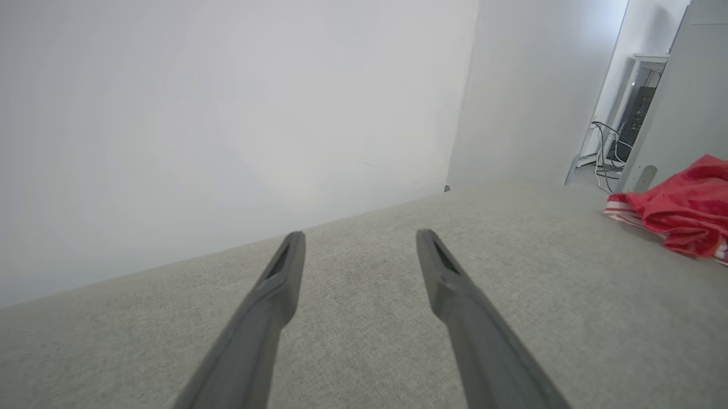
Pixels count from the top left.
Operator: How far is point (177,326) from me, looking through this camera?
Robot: 19.3 cm.
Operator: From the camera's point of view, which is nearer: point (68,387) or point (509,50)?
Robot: Point (68,387).
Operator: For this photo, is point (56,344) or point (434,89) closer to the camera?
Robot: Point (56,344).
